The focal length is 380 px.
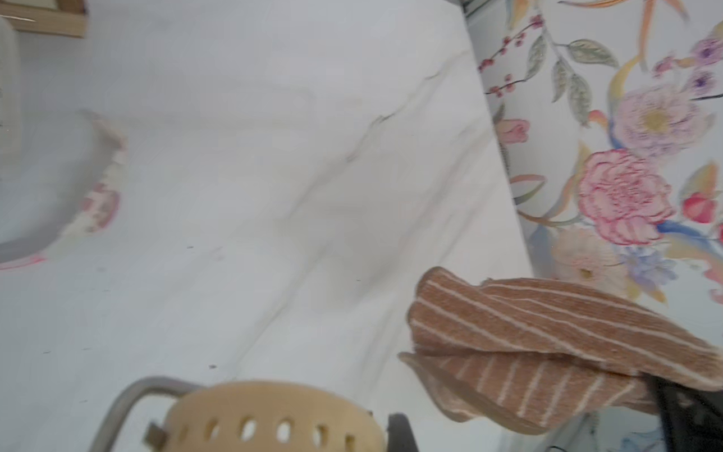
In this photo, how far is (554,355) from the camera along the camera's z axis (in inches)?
7.58

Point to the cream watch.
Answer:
(262, 438)

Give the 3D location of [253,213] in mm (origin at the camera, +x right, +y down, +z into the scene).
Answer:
(-95, -11, 350)

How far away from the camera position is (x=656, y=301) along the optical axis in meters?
0.574

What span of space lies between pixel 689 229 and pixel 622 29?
312 mm

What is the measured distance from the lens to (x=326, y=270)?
1.265 ft

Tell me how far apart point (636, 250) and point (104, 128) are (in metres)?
0.713

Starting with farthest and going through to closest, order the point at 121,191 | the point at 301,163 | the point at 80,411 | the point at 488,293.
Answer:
the point at 301,163 > the point at 121,191 > the point at 80,411 > the point at 488,293

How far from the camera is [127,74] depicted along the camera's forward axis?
31.0 cm

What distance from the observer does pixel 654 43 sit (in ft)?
1.764

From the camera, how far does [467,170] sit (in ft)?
1.916

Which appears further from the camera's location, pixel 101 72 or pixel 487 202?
pixel 487 202

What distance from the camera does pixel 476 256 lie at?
551 mm

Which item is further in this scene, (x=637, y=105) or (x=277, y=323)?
(x=637, y=105)

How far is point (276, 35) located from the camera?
40.6 centimetres

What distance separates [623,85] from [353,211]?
49.7cm

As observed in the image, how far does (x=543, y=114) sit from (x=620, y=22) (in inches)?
6.70

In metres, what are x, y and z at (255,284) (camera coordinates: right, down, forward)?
(-0.090, 0.047, 0.337)
